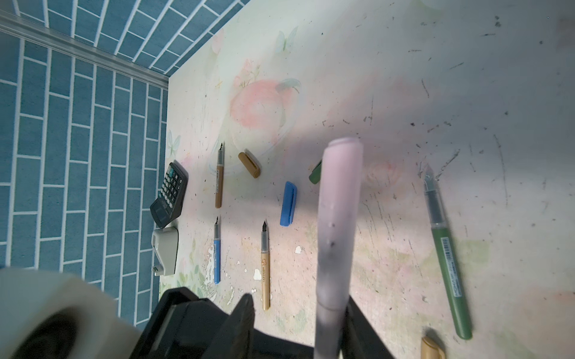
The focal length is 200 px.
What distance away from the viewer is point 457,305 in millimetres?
158

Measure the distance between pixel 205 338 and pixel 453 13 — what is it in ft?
0.95

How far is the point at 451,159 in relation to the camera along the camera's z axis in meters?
0.17

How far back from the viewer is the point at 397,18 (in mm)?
203

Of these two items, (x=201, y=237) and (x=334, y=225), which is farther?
(x=201, y=237)

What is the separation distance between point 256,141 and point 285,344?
0.30 meters

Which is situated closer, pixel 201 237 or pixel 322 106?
pixel 322 106

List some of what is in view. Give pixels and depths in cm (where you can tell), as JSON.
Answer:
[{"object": "capped pale pink pen", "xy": [338, 217]}, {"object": "green pen", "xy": [444, 249], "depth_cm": 16.3}, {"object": "green cap", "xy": [316, 174]}]

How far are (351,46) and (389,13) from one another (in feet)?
0.14

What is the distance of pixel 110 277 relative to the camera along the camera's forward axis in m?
0.60

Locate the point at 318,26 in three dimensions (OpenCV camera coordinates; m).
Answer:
(0.034, -0.201, 0.268)

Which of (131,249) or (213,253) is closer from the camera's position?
(213,253)

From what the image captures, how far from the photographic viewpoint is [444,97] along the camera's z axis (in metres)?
0.18

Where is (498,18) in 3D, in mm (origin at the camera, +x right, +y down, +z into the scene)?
(158, -123, 156)

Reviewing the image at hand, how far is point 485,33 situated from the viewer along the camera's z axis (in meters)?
0.16

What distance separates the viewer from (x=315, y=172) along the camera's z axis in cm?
25.1

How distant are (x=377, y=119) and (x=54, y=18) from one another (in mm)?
728

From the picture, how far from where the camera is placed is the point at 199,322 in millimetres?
108
